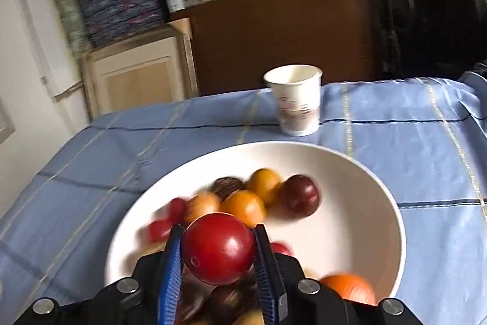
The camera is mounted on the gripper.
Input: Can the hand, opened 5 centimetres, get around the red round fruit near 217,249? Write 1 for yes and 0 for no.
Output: 1
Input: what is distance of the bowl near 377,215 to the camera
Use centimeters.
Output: Around 21.6 centimetres.
